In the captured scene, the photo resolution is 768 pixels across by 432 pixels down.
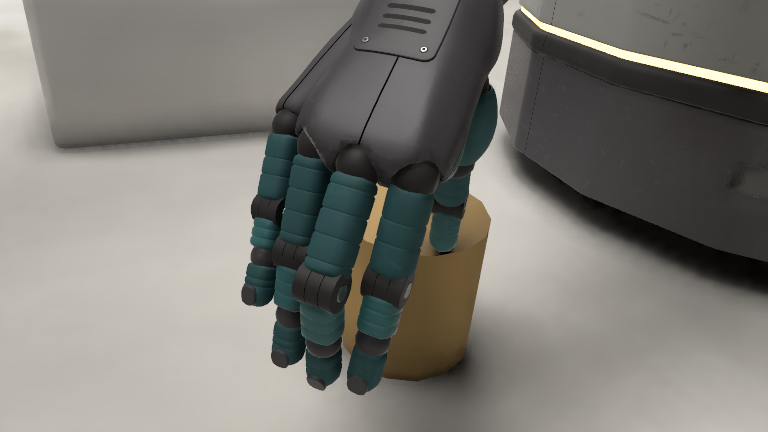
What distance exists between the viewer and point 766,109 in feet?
1.36

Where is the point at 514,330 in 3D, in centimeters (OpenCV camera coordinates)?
(9.5, 8.4, 42.0)

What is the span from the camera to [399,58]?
21.4 cm

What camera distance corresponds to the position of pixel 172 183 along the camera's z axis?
589 millimetres

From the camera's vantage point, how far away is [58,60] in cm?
59.8

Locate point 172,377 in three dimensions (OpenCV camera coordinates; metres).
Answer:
(-0.131, 0.100, 0.357)

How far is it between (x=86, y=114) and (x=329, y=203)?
21.25 inches

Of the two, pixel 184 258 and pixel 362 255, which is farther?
pixel 184 258

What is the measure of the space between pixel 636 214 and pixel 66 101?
59.0 cm

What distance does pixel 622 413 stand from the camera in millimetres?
356

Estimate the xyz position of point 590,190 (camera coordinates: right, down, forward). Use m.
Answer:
(0.194, -0.024, 0.540)

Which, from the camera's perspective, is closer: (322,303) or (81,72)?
(322,303)

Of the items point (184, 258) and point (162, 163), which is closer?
point (184, 258)

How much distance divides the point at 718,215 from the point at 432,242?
28.7 centimetres

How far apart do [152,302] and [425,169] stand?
298 mm

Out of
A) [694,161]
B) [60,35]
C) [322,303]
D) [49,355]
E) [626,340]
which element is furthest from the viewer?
[60,35]

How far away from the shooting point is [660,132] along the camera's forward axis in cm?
47.8

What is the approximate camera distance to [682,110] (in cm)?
46.0

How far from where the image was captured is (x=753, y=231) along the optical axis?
17.92 inches

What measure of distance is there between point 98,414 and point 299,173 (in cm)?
21.7

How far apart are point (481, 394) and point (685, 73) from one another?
303 millimetres

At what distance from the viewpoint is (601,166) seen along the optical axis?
52.5cm

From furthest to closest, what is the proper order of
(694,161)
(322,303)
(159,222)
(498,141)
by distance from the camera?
(498,141) > (159,222) > (694,161) > (322,303)
